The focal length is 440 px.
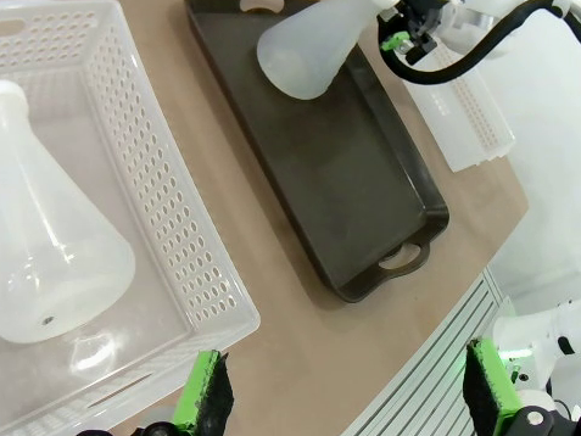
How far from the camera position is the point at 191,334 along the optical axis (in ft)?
1.12

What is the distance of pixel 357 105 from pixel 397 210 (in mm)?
161

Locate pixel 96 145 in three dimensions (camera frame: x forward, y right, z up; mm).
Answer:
(347, -165, 61)

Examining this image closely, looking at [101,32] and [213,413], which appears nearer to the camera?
[213,413]

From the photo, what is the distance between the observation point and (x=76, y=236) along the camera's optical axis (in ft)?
0.79

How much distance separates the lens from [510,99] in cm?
145.4

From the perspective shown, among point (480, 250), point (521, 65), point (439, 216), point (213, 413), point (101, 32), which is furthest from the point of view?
point (521, 65)

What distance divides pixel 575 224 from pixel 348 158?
52.10 inches

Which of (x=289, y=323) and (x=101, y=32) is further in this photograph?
(x=289, y=323)

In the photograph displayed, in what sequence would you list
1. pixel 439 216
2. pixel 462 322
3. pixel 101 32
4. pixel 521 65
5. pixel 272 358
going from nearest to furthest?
pixel 101 32 < pixel 272 358 < pixel 439 216 < pixel 462 322 < pixel 521 65

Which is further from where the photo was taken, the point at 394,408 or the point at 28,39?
the point at 394,408

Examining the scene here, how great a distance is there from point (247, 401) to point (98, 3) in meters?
0.35

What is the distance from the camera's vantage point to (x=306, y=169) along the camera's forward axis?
0.50 metres

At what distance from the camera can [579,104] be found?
4.219ft

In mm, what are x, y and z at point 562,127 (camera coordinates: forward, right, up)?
(1355, 971, 336)

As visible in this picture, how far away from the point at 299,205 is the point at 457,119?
38.0cm

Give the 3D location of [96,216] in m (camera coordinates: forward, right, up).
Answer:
(0.261, -0.123, 0.002)

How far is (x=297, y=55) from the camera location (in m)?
0.48

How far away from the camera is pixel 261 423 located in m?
0.35

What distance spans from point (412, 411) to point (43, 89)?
0.68 m

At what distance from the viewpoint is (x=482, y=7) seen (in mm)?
476

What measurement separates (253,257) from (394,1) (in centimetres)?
29.6

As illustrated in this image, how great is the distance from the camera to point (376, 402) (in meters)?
0.61
